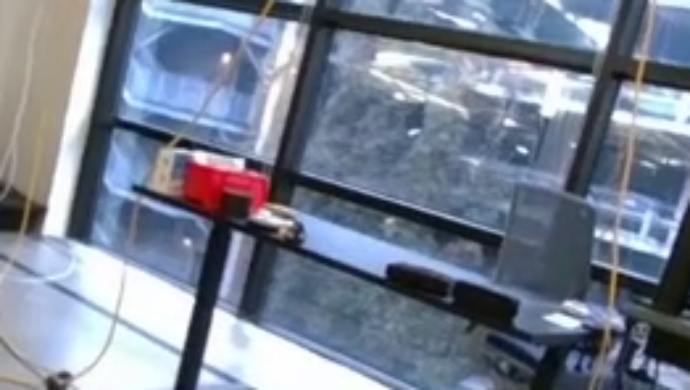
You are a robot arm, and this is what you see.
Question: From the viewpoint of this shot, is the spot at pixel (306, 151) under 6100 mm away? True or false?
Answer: true

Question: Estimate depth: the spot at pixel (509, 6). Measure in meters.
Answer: ~3.865 m

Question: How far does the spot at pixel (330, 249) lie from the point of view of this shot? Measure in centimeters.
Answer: ~250.9 cm

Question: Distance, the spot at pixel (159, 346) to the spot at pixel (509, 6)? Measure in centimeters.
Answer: ~218.4 cm

